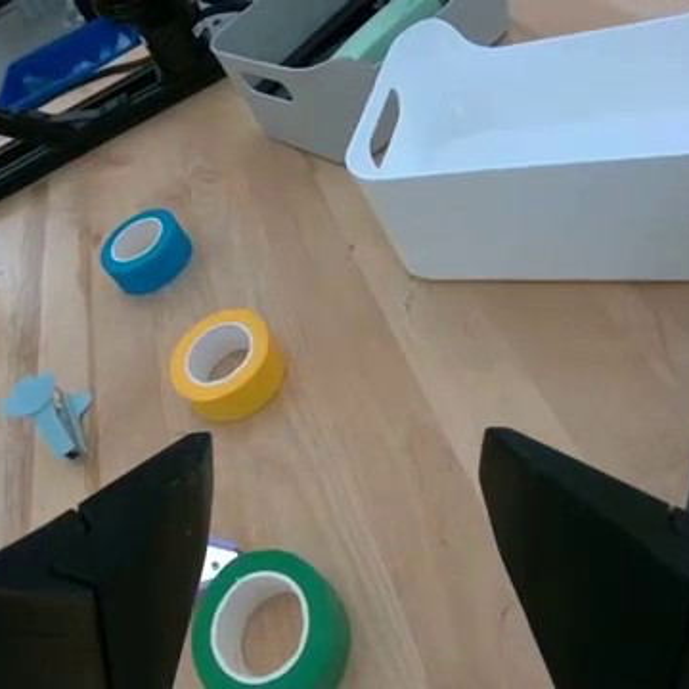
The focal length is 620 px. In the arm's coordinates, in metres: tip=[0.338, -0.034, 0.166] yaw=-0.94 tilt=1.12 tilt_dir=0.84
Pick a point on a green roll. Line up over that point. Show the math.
Green roll: pixel (268, 573)
Spot straight below the gripper: (498, 678)
Offset right in the image ≈ -0.080 m
Offset up in the image ≈ 0.043 m
Image right, in the arm's axes = (cos(yaw), sin(yaw)) = (cos(-0.94), sin(-0.94)) = (0.590, -0.808)
Image up, in the arm's axes = (-sin(yaw), cos(yaw)) = (0.808, 0.590)
Move = offset right × image right + offset up × image up = -0.080 × (0.590, -0.808) + 0.043 × (0.808, 0.590) = (-0.012, 0.090) m
Goal = tip + move = (0.338, -0.034) + (-0.012, 0.090) = (0.326, 0.056) m
Distance to move = √((-0.012)² + 0.090²) = 0.091 m
Lined up already (within 0.02 m)? 0.091 ≥ 0.02, so no
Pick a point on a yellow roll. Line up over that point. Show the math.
Yellow roll: pixel (230, 395)
Spot straight below the gripper: (498, 678)
Offset right in the image ≈ -0.103 m
Offset up in the image ≈ 0.140 m
Image right, in the arm's axes = (cos(yaw), sin(yaw)) = (cos(-0.94), sin(-0.94)) = (0.590, -0.808)
Image up, in the arm's axes = (-sin(yaw), cos(yaw)) = (0.808, 0.590)
Move = offset right × image right + offset up × image up = -0.103 × (0.590, -0.808) + 0.140 × (0.808, 0.590) = (0.052, 0.166) m
Goal = tip + move = (0.338, -0.034) + (0.052, 0.166) = (0.390, 0.132) m
Distance to move = √(0.052² + 0.166²) = 0.174 m
Lined up already (within 0.02 m)? 0.174 ≥ 0.02, so no
